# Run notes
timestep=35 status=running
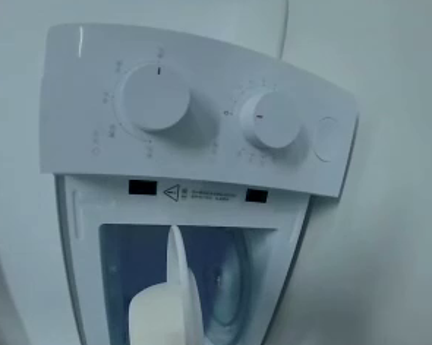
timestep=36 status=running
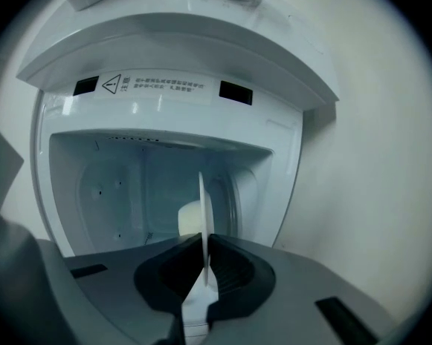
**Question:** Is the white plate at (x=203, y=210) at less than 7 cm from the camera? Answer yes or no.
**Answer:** no

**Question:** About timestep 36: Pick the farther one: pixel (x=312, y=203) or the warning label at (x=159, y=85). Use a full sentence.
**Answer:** Comparing pixel (x=312, y=203) with the warning label at (x=159, y=85), the object at greater depth is pixel (x=312, y=203).

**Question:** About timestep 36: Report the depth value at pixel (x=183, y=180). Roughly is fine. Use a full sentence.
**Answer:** Along the camera's viewing axis, pixel (x=183, y=180) is 31 cm out.

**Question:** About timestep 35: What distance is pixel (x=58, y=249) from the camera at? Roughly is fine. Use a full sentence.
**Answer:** The z-distance from the camera to pixel (x=58, y=249) is 44 cm.

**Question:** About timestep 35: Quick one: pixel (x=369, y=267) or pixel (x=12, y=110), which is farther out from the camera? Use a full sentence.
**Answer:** Looking at pixel (x=12, y=110) and pixel (x=369, y=267), the one further back is pixel (x=12, y=110).

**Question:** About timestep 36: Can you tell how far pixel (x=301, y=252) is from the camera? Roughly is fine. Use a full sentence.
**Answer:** Relative to the camera, pixel (x=301, y=252) sits at a depth of 9 cm.

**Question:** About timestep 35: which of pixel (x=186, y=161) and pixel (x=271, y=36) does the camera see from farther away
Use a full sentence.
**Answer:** For pixel (x=186, y=161) versus pixel (x=271, y=36), the deeper object is pixel (x=271, y=36).

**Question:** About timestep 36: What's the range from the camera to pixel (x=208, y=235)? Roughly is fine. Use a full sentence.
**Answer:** Pixel (x=208, y=235) is at a depth of 10 cm.

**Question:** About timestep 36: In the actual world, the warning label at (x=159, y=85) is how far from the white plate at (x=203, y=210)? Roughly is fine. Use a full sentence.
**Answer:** The warning label at (x=159, y=85) and the white plate at (x=203, y=210) sit about 11 cm from each other.

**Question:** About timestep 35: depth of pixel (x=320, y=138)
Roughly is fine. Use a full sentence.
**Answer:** Seen from the camera, pixel (x=320, y=138) lies at a depth of 18 cm.

